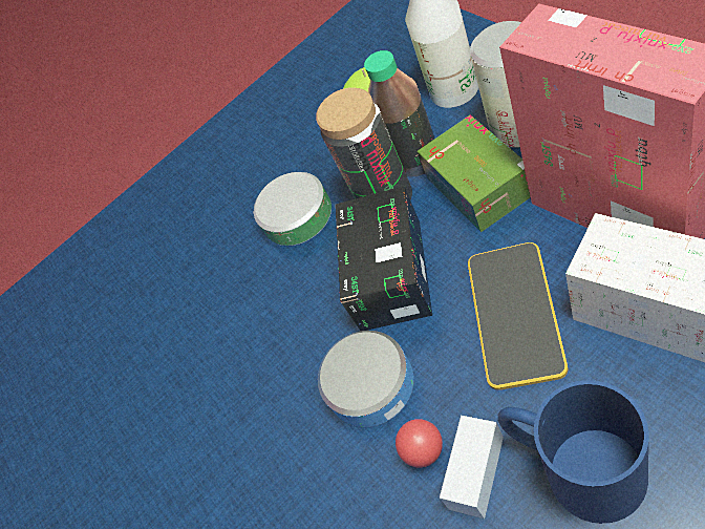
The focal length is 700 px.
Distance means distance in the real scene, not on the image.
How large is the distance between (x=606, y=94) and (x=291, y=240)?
383 millimetres

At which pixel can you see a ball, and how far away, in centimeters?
(419, 443), 57.2 centimeters

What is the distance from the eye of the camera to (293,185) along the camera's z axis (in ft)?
2.60

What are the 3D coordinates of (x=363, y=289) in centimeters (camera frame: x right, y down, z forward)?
(1.0, 2.3, 64.7)

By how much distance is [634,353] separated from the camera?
1.944 feet

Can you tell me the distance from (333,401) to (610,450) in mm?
235

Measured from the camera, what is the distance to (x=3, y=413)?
0.80 metres

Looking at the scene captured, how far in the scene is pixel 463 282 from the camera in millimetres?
689

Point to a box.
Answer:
(381, 260)

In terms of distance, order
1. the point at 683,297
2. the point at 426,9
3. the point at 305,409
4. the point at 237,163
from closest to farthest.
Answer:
the point at 683,297
the point at 305,409
the point at 426,9
the point at 237,163

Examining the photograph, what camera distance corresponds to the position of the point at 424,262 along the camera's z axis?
0.71 meters

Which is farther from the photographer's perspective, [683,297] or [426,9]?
[426,9]

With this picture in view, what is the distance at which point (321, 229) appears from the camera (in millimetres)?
784

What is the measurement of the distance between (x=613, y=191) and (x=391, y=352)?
0.785 feet

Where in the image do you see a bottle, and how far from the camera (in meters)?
[400,109], 0.707 meters

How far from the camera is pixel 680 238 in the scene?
0.55 meters

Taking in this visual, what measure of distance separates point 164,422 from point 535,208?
0.44 m

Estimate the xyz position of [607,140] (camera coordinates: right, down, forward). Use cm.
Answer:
(20.3, -9.9, 55.1)

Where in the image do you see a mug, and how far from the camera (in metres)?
(589,448), 0.558 metres

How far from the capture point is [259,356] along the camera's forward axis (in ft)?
2.37

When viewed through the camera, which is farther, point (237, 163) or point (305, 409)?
point (237, 163)
